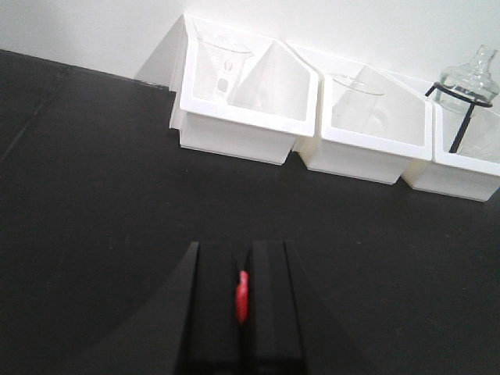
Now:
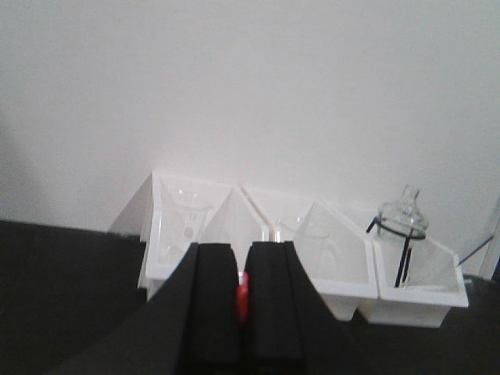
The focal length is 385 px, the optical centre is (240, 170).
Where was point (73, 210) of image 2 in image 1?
[97, 50]
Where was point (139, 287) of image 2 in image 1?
[170, 127]
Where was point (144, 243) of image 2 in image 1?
[174, 91]
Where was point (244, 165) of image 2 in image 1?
[289, 12]
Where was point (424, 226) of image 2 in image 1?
[493, 93]
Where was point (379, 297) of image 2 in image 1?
[433, 159]
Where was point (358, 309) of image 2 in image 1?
[403, 175]
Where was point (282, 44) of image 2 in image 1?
out of view
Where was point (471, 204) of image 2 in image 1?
out of view
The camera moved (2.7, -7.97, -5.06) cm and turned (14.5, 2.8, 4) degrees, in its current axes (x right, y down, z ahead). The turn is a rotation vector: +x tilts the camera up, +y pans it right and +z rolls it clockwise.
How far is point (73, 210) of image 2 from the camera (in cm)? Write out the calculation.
Same point in image 1: (97, 50)
Lens distortion: small
Without the rotation = (97, 50) rotated by (-14.5, -2.8, -4) degrees = (77, 160)
Disparity in y = 160 - 210 = -50 px
Pixels from centre = 160 - 170 = -10 px
Depth = (focal length * move down - pixels from centre * move ahead) / disparity = (385 * (-7.97) - (-10) * (-5.06)) / (-50) = (-3068.45 - 50.6) / (-50) = -3119.05 / (-50) = 62.4 cm
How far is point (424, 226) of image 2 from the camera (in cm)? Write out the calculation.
Same point in image 1: (493, 93)
Lens distortion: small
Without the rotation = (493, 93) rotated by (-14.5, -2.8, -4) degrees = (459, 176)
Disparity in y = 176 - 226 = -50 px
Pixels from centre = 176 - 170 = 6 px
Depth = (focal length * move down - pixels from centre * move ahead) / disparity = (385 * (-7.97) - 6 * (-5.06)) / (-50) = (-3068.45 - (-30.36)) / (-50) = -3038.09 / (-50) = 60.8 cm
